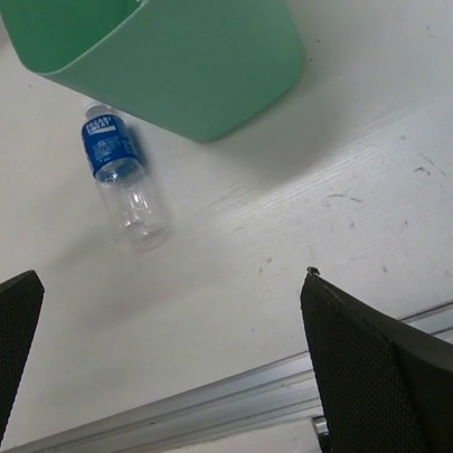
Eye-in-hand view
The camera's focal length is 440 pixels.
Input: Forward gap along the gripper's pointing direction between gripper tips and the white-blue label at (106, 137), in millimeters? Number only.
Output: 367
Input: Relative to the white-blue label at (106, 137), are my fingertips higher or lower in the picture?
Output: lower
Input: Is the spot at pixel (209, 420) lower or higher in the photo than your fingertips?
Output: lower
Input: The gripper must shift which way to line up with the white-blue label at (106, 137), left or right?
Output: left
